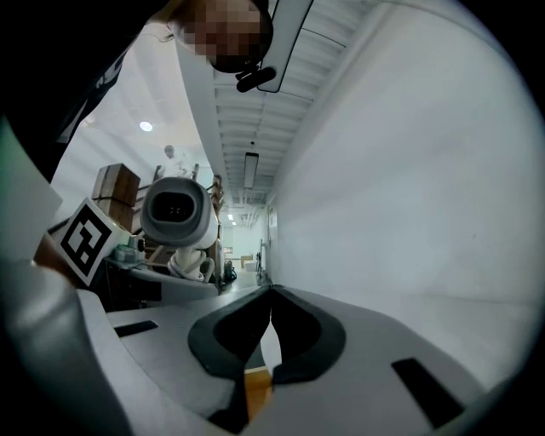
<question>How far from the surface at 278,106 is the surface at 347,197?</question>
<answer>1.47 m</answer>
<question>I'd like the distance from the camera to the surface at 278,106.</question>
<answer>1.36 m</answer>
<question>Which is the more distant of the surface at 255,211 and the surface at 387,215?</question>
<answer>The surface at 255,211</answer>
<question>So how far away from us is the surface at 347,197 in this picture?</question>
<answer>0.86 m</answer>
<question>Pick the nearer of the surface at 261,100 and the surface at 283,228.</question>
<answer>The surface at 261,100</answer>
